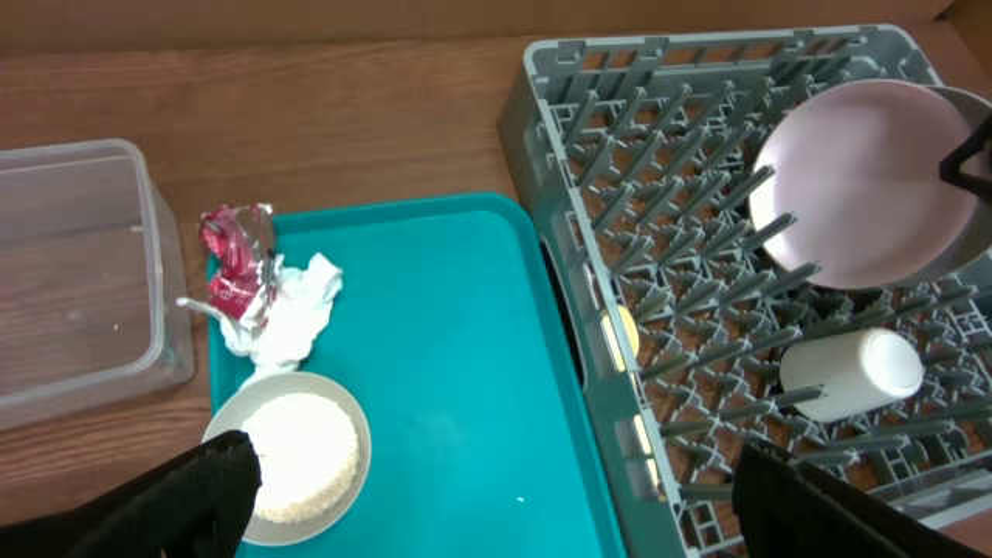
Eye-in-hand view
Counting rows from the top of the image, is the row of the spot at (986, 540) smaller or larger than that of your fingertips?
larger
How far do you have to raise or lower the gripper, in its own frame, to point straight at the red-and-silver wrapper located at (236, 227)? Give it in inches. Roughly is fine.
3in down
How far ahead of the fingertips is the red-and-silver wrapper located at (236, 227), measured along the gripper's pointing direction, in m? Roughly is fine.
about 0.32m
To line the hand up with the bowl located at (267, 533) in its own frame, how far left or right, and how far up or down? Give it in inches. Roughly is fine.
6in left, then 10in down
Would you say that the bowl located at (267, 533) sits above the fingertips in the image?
no
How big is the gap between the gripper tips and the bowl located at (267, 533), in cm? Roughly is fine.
about 34cm
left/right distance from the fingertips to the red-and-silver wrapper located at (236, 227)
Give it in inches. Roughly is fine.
8in left
